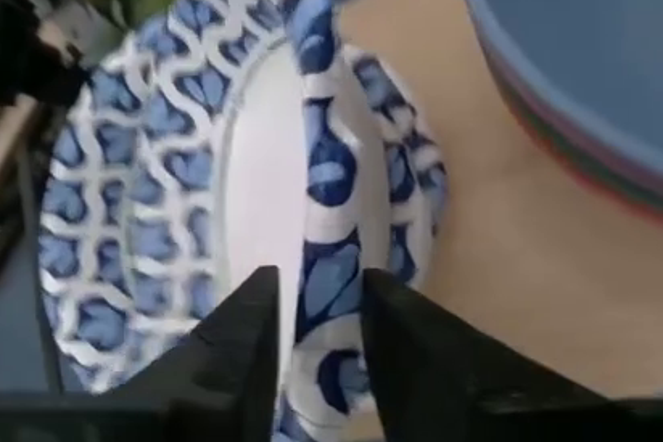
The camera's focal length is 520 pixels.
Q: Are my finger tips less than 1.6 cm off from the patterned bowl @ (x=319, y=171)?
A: Nope.
